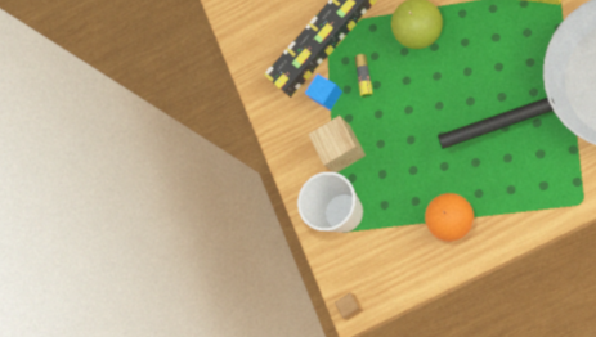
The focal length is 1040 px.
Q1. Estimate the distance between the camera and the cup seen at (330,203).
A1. Approximately 1.58 meters.

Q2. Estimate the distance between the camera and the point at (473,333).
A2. Approximately 2.32 meters.

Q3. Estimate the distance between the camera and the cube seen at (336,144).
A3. Approximately 1.55 meters.

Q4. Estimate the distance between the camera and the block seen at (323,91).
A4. Approximately 1.59 meters.

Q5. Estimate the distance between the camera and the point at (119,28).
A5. Approximately 2.82 meters.

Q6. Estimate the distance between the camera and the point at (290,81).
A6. Approximately 1.62 meters.

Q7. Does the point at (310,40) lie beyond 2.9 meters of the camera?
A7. Nope.

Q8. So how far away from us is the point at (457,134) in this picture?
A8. That's 1.47 meters.

